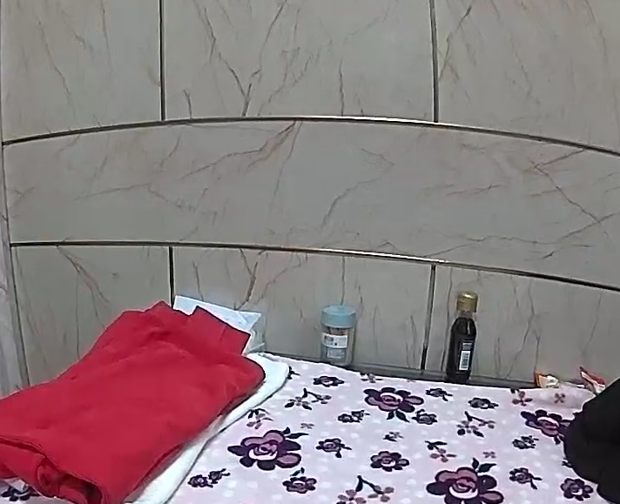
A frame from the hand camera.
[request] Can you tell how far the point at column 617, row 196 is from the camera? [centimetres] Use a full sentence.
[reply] Seen from the camera, the point at column 617, row 196 lies at a depth of 69.0 centimetres.
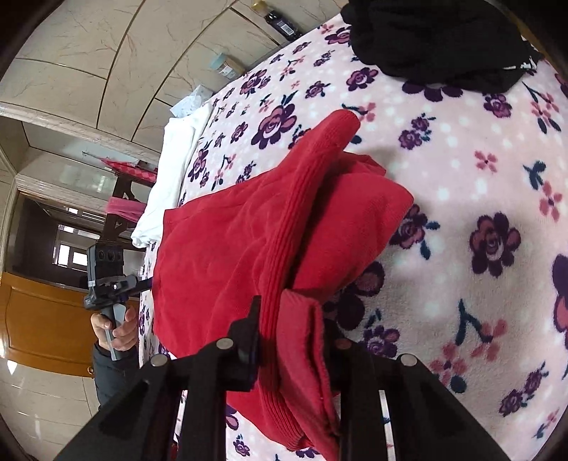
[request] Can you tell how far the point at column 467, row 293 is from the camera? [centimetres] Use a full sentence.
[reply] Seen from the camera, the point at column 467, row 293 lies at a depth of 9.3 centimetres.
